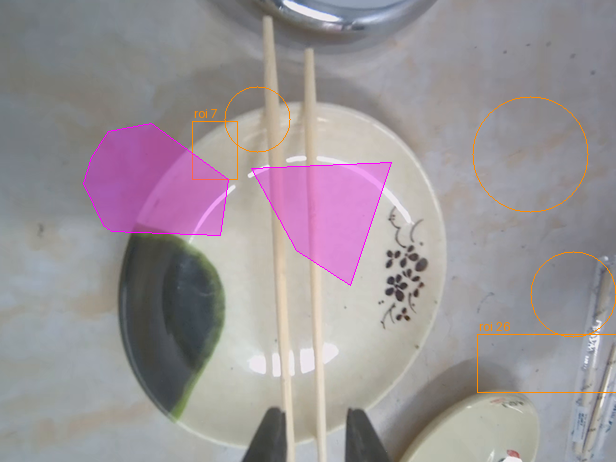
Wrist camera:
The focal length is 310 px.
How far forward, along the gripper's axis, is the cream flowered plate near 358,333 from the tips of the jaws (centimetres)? About 7.2cm.
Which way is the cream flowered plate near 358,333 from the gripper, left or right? Right.
